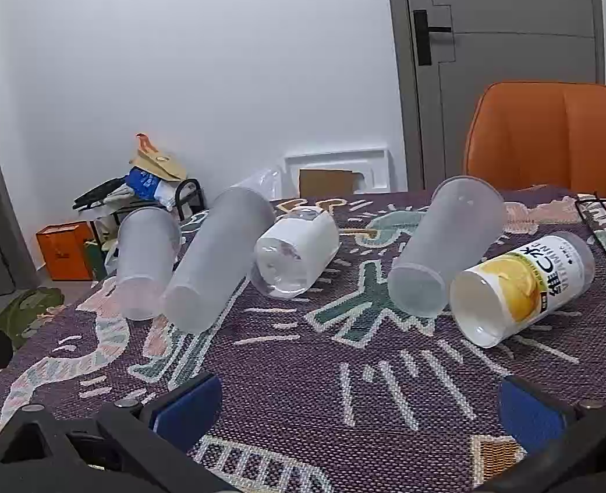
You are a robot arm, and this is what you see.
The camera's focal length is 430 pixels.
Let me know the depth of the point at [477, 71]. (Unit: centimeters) 154.2 cm
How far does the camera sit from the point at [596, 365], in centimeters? 25.7 cm
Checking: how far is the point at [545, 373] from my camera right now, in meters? 0.265 m
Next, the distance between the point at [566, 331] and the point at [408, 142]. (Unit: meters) 1.551 m
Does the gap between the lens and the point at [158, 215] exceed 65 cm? No
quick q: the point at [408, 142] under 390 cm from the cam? Yes
